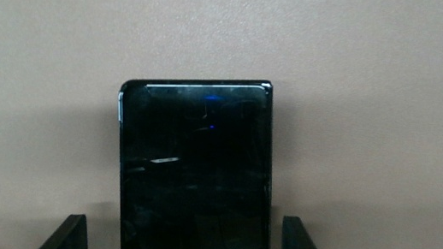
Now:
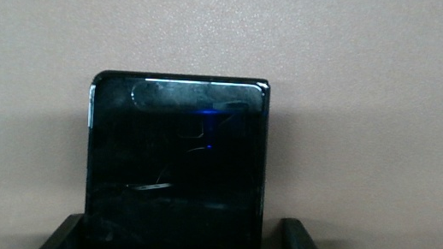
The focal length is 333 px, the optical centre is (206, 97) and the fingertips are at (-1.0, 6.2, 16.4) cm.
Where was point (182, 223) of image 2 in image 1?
[203, 205]
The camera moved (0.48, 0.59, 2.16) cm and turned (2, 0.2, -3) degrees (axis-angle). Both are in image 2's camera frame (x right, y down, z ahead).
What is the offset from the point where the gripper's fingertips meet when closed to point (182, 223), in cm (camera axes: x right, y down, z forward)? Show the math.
Same point in image 1: (203, 205)
Lens distortion: small
With the camera's turn undone = (203, 205) rotated by (-2, -0.2, 3) degrees = (196, 218)
Disparity in x = 196 - 182 = 14 px
Pixels from centre = 196 - 206 = -10 px
Depth = (focal length × move right - pixels from centre × move ahead) / disparity = (333 × 0.48 - (-10) × 2.16) / 14 = (159.84 - (-21.6)) / 14 = 181.44 / 14 = 13.0 cm
Right of the camera = (x - centre x) × depth / focal length = (182 - 206) × 13.0 / 333 = -0.9 cm
Down from the camera = (y - centre y) × depth / focal length = (223 - 97) × 13.0 / 333 = 4.9 cm
From the fingertips = (right, down, depth) - fingertips = (-0.9, 4.9, 13.0) - (-1.0, 6.2, 16.4) = (0.1, -1.3, -3.4) cm
Between the fingers? maybe
